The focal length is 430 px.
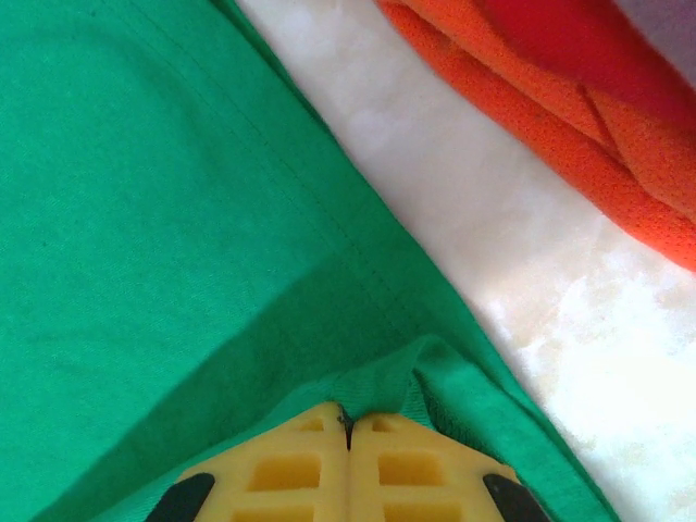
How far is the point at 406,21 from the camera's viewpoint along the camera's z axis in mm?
96

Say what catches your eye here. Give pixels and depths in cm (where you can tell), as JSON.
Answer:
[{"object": "red cloth t-shirt", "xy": [576, 44], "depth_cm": 6.3}, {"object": "orange mesh-cloth t-shirt", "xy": [566, 120]}]

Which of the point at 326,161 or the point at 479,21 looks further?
the point at 326,161

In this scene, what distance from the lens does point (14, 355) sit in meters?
0.155

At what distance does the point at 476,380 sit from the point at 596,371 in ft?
0.102

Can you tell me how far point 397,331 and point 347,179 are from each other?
0.044m

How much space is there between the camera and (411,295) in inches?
4.57

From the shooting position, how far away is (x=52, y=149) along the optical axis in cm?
13.3

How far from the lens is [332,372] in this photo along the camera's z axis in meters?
0.126

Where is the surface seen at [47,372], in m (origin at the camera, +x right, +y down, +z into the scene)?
(-0.109, 0.039, 0.153)

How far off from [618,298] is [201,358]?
4.74 inches

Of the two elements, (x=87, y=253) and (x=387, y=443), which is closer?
(x=387, y=443)

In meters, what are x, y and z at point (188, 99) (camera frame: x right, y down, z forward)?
(-0.045, -0.046, 0.119)

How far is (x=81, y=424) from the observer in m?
0.155

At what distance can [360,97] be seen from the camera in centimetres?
10.9

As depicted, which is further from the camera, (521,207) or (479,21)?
(521,207)

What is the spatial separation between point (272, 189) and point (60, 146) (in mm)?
71

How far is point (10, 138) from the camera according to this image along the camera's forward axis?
0.135 m
